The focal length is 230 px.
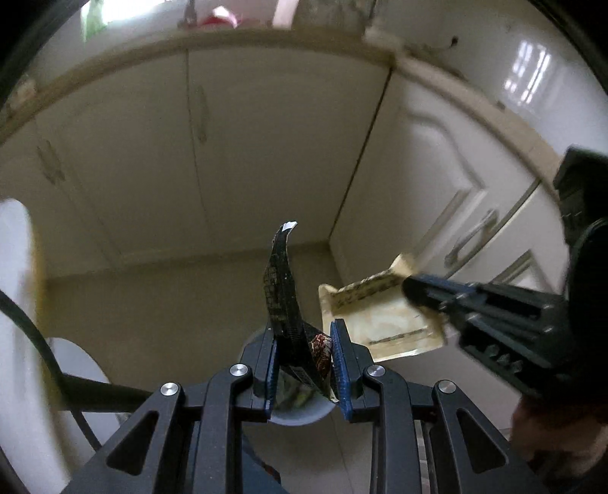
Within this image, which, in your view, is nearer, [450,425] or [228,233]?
[450,425]

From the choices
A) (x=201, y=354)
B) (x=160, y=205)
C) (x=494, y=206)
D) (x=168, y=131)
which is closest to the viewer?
(x=494, y=206)

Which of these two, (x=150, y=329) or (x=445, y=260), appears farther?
(x=150, y=329)

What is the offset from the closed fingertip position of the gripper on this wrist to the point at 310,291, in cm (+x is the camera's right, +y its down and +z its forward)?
(2.3, 7.6, 75.6)

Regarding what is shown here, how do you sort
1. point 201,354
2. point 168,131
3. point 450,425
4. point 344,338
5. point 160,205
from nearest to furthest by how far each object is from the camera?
point 450,425 → point 344,338 → point 168,131 → point 160,205 → point 201,354

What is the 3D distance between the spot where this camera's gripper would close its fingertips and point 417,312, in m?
0.106

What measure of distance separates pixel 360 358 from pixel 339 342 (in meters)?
0.014

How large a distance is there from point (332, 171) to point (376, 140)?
0.496ft

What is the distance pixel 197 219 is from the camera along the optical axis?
0.664 m

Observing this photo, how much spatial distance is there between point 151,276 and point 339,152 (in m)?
0.779

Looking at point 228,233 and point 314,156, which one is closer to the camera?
point 314,156

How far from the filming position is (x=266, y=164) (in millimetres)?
568

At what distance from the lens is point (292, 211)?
0.744m

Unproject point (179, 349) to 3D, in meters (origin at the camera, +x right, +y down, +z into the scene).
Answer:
(-0.409, 0.291, 0.691)

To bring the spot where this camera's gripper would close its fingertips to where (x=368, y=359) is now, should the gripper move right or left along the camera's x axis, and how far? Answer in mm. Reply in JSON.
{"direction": "right", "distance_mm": 25}

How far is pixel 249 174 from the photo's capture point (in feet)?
1.904

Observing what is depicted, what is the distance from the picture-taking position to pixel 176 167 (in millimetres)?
496

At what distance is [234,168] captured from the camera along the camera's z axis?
551 millimetres

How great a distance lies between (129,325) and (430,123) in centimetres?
106.1

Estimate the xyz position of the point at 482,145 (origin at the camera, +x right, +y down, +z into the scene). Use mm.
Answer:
(296, -192, 292)

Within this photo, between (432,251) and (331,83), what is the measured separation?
1.400 feet

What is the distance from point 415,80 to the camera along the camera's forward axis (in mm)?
379

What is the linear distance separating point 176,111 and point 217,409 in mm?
530

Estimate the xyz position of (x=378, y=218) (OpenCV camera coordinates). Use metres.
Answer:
(0.216, -0.123, 0.681)

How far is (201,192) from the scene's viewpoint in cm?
58.4

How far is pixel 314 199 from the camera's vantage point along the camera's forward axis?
0.720 meters

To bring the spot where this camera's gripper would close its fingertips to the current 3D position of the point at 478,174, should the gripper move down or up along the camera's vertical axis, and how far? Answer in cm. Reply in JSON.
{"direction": "up", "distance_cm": 18.3}
